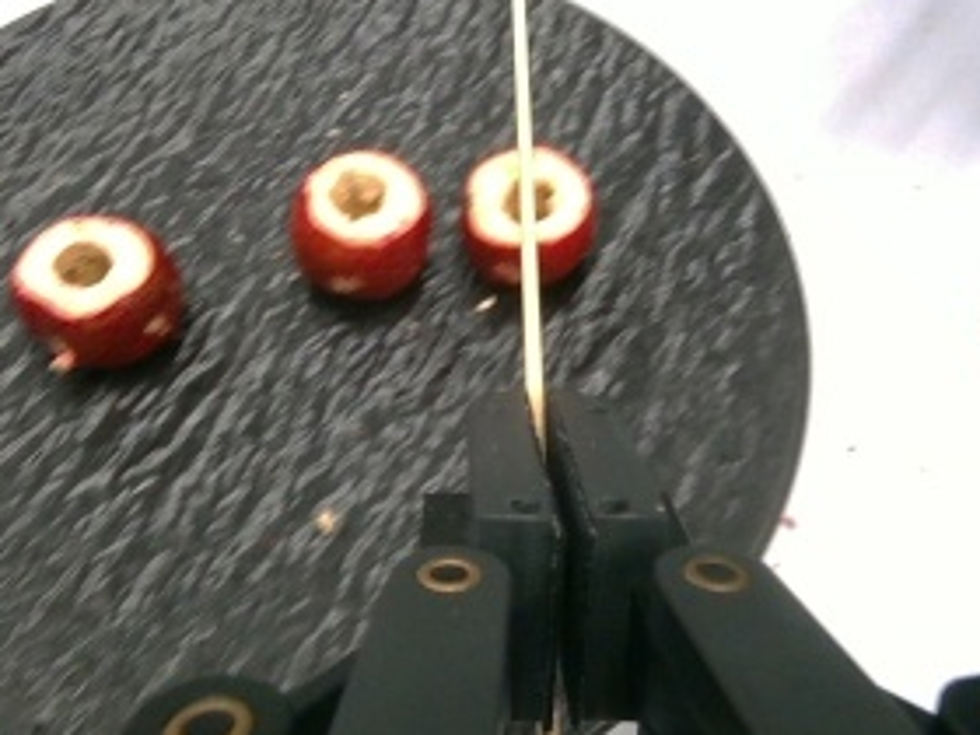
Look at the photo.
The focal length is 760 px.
Prompt: How broad is the red fruit slice at (96,278) (centimeters)?
Response: It measures about 2.9 cm.

Prompt: How far off is the black round plate at (43,544) from the red fruit slice at (96,278) (centimeters)?
Response: It's about 5.2 cm.

Prompt: how far away is the red fruit slice at (96,278) from the camera in this shot
Use centimeters.
Response: Depth: 15.1 cm.

